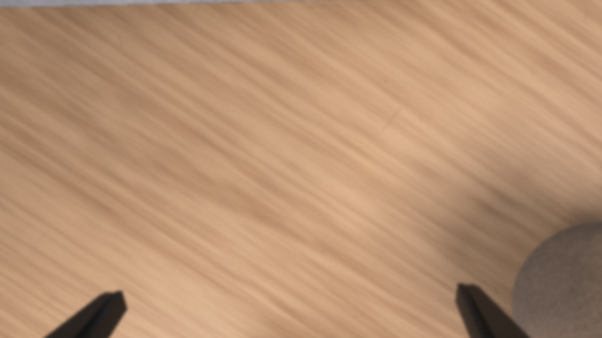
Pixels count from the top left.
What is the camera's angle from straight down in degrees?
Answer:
13
